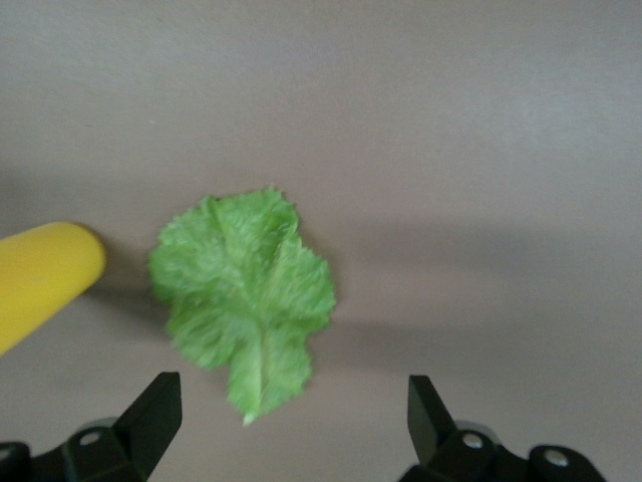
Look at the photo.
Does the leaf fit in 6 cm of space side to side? No
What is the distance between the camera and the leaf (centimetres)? Approximately 24.8 cm.
